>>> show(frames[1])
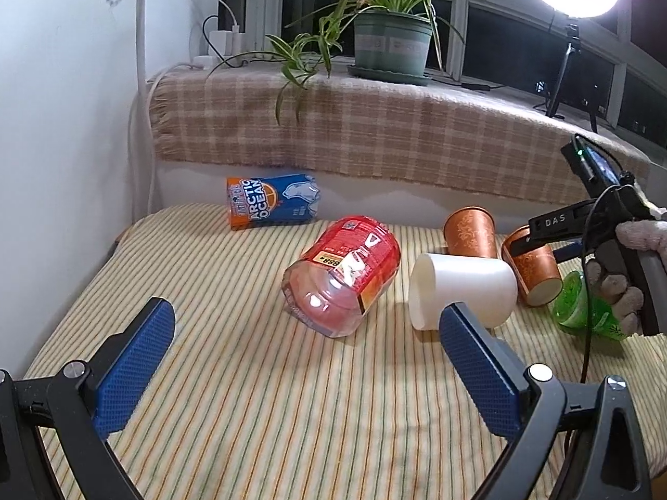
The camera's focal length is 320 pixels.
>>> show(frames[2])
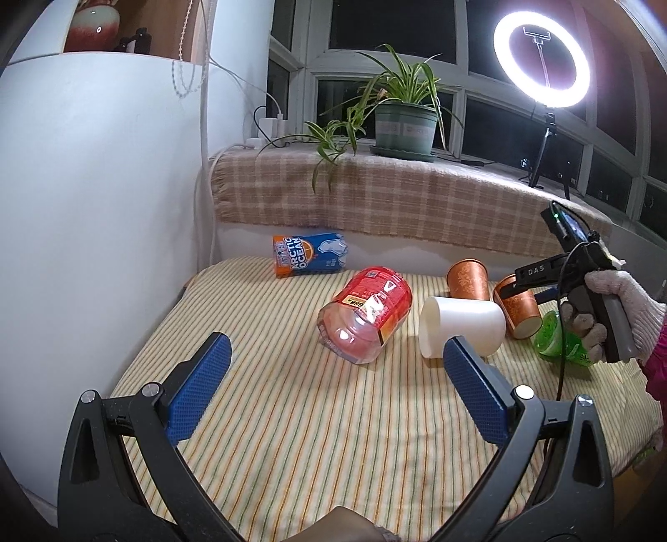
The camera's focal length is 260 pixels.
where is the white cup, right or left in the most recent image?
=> Right
